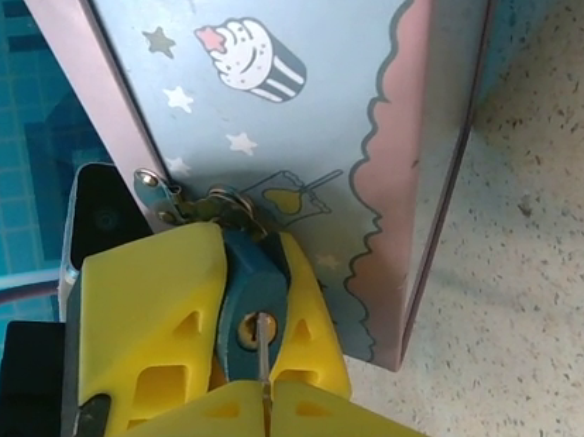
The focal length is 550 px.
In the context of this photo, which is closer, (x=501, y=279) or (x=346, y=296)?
(x=346, y=296)

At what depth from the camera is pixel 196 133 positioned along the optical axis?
0.381 ft

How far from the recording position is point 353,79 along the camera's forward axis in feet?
0.316

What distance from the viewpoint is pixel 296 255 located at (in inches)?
5.16

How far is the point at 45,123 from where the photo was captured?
0.672 m

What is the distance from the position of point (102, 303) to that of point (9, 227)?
638 mm

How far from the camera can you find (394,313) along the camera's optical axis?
0.151 meters

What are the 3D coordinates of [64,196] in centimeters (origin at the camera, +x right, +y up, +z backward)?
(-28.9, 2.8, -68.4)

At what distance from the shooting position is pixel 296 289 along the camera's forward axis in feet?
0.410

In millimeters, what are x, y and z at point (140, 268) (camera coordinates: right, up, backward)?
(-33, -11, -118)

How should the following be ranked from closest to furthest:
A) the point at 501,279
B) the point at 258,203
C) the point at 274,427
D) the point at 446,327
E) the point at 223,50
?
1. the point at 274,427
2. the point at 223,50
3. the point at 258,203
4. the point at 501,279
5. the point at 446,327

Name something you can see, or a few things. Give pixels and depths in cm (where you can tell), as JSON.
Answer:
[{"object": "thin silver-grey metal key", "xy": [265, 370]}, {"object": "tiny dark metal padlock", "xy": [247, 277], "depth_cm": 10.7}, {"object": "pale blue-lilac rectangular tin", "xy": [272, 0], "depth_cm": 8.8}]

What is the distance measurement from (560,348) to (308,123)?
0.525 feet

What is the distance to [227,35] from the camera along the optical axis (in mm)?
95

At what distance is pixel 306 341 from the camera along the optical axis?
12.0 cm

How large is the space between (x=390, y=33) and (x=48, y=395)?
0.131 m

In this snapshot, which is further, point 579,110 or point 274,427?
point 579,110

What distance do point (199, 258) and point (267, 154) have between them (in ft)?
0.085
